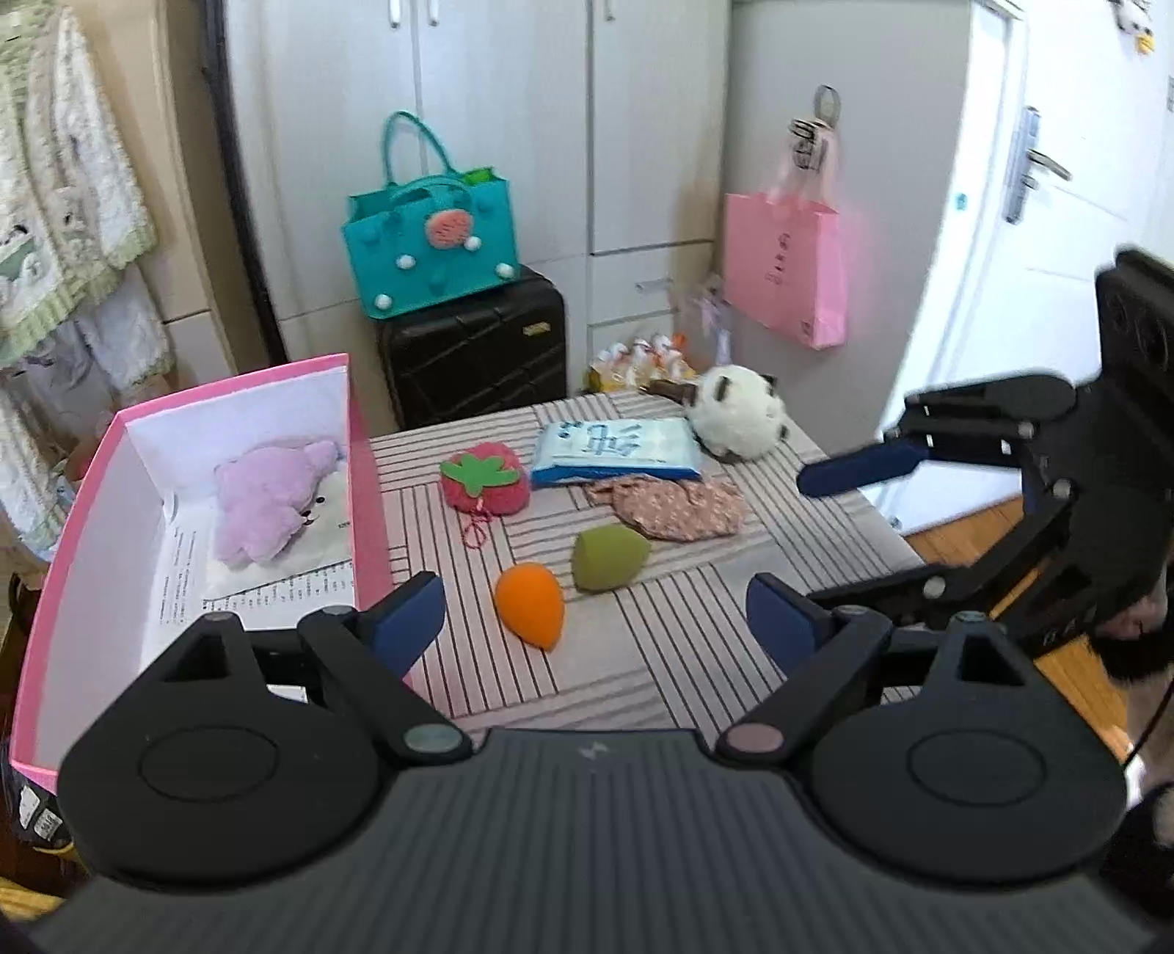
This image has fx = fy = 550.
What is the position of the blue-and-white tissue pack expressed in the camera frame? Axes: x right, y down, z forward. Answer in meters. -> (-0.013, -0.001, 0.393)
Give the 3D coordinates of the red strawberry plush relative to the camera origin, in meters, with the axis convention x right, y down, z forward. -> (-0.069, 0.013, 0.361)
